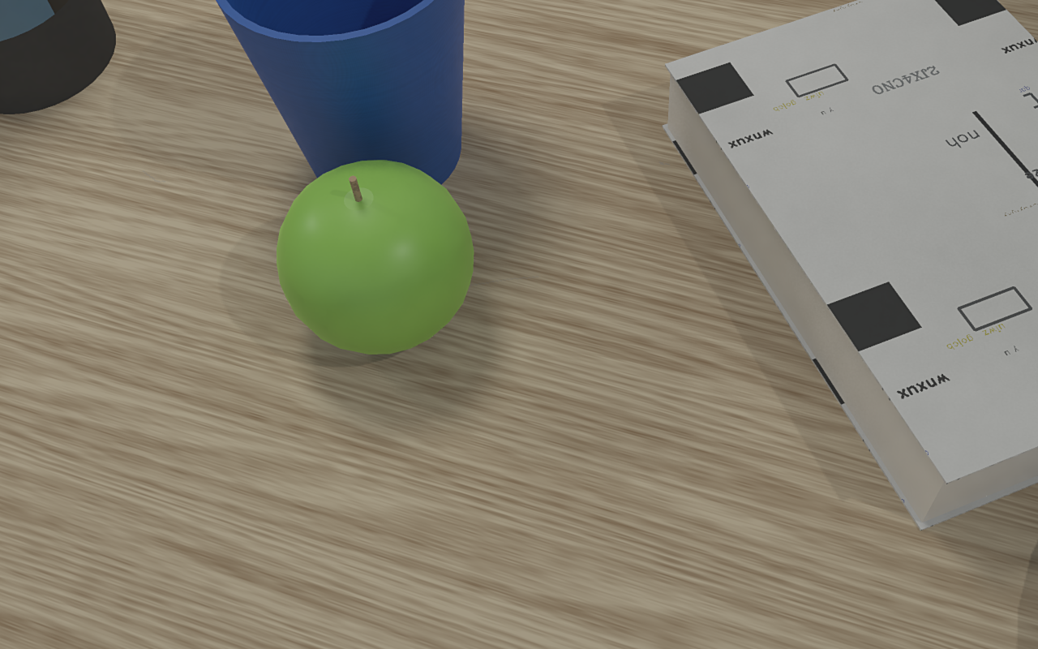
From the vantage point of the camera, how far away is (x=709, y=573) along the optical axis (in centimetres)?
35.6

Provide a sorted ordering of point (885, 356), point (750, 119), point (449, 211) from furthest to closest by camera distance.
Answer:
1. point (750, 119)
2. point (449, 211)
3. point (885, 356)

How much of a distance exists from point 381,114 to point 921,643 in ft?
0.82

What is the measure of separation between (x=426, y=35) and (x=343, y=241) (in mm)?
77

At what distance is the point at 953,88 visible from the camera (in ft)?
1.37

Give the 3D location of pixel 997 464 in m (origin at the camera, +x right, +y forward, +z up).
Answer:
(0.146, 0.340, -0.043)

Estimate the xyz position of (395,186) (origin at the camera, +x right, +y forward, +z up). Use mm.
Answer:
(-42, 375, 46)

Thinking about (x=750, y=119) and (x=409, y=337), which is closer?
(x=409, y=337)

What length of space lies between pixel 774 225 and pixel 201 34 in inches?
11.37

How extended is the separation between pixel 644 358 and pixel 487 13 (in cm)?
19.9

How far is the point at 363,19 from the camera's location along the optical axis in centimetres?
45.4

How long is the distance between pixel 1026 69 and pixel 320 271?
0.27 meters

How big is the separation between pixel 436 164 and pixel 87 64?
0.18 metres

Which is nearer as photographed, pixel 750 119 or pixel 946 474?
pixel 946 474

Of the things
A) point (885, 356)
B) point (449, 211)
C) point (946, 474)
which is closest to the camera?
point (946, 474)

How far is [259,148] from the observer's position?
0.48m

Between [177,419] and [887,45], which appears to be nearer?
[177,419]

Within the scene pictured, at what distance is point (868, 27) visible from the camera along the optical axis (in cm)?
43.9

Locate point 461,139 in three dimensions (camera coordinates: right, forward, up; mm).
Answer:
(-24, 470, 78)

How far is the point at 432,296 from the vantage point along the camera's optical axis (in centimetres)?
37.5

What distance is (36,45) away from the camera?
47.5 cm

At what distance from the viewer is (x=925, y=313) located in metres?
0.36

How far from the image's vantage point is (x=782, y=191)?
39.6cm
